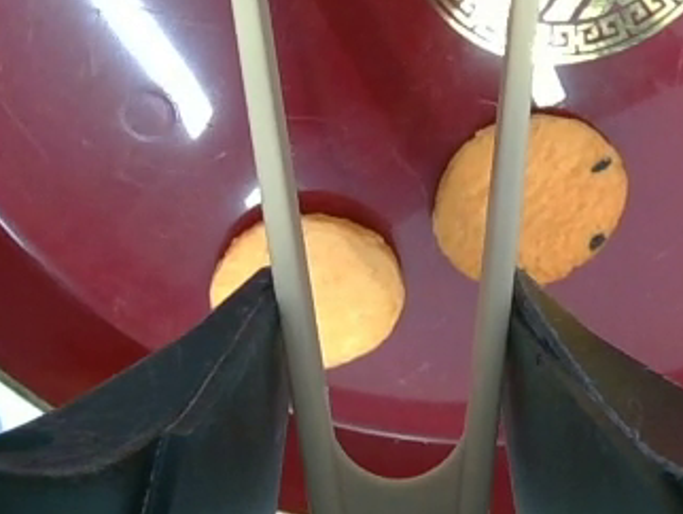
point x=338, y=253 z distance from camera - 186 mm
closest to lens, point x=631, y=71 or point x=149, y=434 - Point x=149, y=434
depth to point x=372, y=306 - 192 mm
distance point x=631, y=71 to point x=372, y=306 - 77 mm
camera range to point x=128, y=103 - 175 mm
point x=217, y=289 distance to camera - 190 mm
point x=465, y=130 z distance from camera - 178 mm
